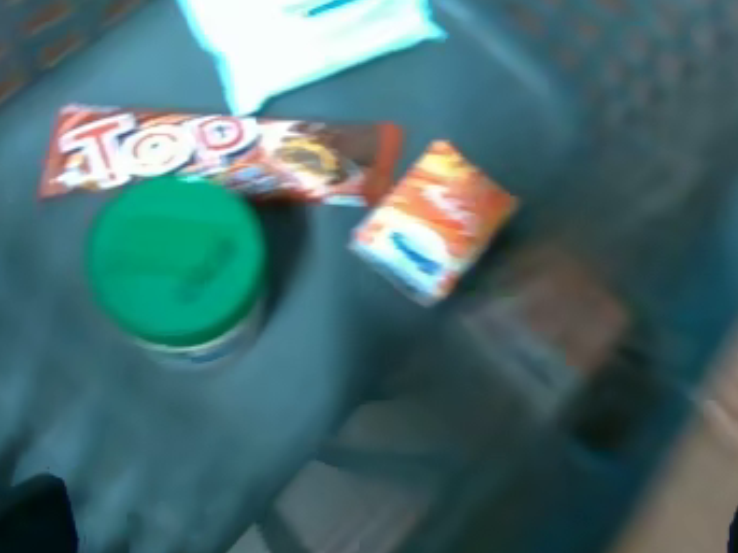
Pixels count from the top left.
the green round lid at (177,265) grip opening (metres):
0.067
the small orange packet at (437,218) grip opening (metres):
0.074
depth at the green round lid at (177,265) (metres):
0.267
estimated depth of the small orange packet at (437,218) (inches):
13.8
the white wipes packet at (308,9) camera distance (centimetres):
38.4
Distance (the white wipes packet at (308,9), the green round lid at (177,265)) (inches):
7.4
